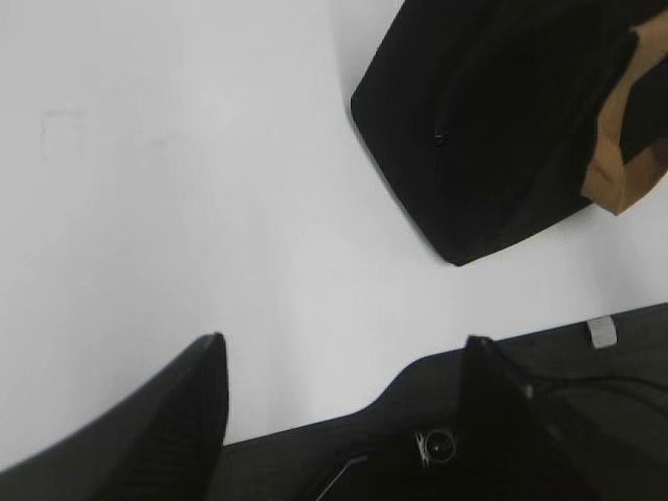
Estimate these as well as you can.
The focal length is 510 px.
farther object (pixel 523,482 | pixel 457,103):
pixel 457,103
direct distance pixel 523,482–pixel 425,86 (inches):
10.8
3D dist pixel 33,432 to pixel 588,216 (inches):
15.8
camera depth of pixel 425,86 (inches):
12.6
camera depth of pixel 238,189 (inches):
14.5
